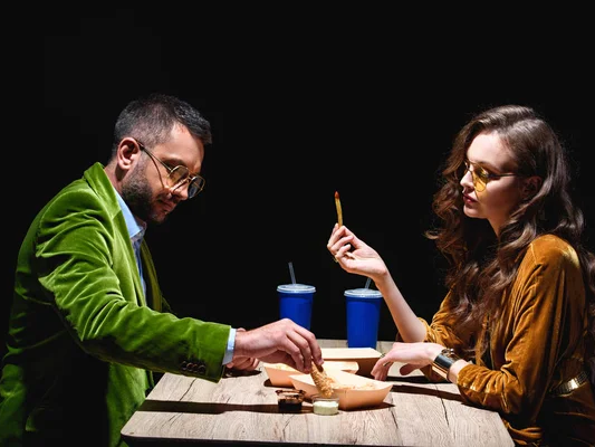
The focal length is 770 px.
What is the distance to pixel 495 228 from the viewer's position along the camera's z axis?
8.38 ft

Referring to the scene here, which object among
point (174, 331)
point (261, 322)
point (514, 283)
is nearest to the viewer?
point (174, 331)

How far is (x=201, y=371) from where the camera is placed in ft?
6.48

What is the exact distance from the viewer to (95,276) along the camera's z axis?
2029 millimetres

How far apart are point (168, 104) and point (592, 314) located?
150cm

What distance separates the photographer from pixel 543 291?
2164 mm

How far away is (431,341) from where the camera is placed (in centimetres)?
276

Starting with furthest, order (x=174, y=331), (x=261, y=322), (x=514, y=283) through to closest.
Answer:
1. (x=261, y=322)
2. (x=514, y=283)
3. (x=174, y=331)

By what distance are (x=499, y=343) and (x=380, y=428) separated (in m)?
0.61

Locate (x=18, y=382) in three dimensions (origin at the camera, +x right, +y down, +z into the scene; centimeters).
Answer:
(-80, 45, 221)

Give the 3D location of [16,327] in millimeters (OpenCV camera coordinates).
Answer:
(-823, 305, 2264)

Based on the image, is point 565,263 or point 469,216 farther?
point 469,216

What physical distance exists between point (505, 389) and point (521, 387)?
0.15ft

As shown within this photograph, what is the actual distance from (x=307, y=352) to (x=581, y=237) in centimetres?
98

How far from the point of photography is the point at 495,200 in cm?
246

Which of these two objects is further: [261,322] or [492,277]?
[261,322]

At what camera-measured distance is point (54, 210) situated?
2.18 metres

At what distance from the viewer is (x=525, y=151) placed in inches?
95.3

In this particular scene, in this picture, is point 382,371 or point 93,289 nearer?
point 93,289

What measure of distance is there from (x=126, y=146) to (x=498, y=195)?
1209mm

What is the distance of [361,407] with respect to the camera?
81.8 inches

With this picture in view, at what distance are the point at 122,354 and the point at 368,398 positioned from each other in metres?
0.66

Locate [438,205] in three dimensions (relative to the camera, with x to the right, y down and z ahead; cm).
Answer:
(53, -7, 288)
